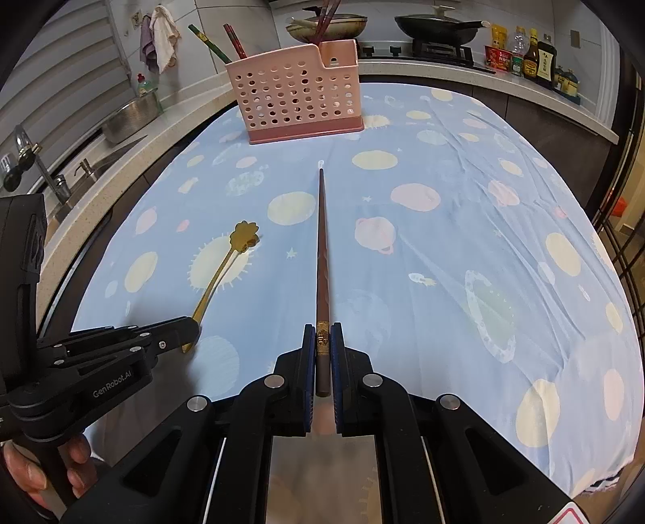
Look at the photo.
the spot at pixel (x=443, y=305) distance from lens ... 6 in
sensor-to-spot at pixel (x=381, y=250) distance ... 8 in
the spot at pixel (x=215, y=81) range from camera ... 24 in
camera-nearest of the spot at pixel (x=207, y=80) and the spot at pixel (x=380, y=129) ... The spot at pixel (x=380, y=129)
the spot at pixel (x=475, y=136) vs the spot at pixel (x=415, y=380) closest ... The spot at pixel (x=415, y=380)
